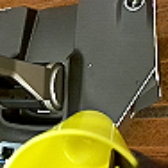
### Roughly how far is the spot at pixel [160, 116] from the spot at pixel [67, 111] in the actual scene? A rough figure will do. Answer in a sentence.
The Euclidean distance from the spot at pixel [160, 116] to the spot at pixel [67, 111] measures 0.43 meters.

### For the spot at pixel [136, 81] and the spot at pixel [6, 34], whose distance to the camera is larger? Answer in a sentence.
When the spot at pixel [136, 81] and the spot at pixel [6, 34] are compared by camera distance, the farther is the spot at pixel [6, 34].

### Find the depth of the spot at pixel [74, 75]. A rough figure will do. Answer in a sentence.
The camera depth at the spot at pixel [74, 75] is 0.43 meters.

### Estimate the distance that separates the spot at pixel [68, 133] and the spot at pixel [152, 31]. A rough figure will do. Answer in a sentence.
The direct distance between the spot at pixel [68, 133] and the spot at pixel [152, 31] works out to 0.38 meters.

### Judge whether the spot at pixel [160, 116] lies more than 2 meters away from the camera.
No.

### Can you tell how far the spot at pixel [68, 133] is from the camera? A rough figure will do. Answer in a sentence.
From the viewpoint of this photo, the spot at pixel [68, 133] is 0.12 meters away.

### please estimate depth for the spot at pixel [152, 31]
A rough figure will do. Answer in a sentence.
The estimated depth of the spot at pixel [152, 31] from the camera is 0.40 meters.

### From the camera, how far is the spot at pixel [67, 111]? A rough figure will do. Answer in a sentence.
The distance between the lens and the spot at pixel [67, 111] is 0.41 meters.

